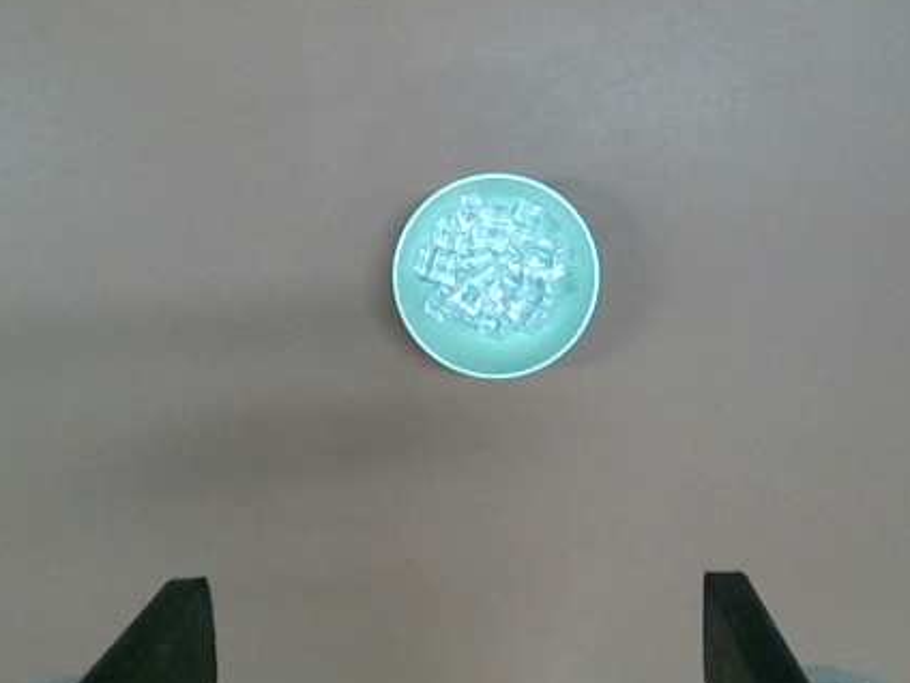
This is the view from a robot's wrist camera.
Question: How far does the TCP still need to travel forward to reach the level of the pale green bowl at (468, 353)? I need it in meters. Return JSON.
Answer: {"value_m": 0.408}

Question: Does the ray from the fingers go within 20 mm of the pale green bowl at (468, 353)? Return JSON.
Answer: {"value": false}

